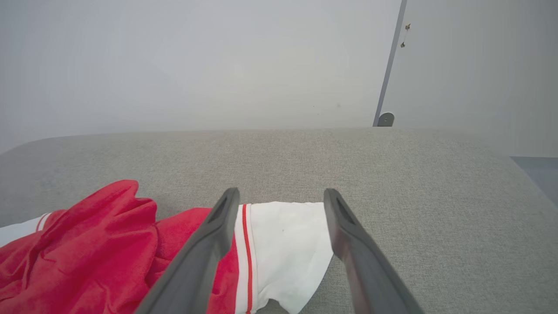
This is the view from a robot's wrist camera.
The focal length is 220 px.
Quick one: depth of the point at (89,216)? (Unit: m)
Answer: That's 0.200 meters.
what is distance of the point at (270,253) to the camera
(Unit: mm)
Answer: Maybe 208 millimeters.
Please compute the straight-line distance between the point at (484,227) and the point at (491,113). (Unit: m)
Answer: My estimate is 0.553 meters.
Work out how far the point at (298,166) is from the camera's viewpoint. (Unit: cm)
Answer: 32.2 centimeters, roughly.
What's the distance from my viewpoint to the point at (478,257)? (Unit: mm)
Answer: It's roughly 209 millimeters from the lens.
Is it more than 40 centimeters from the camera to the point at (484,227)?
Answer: No
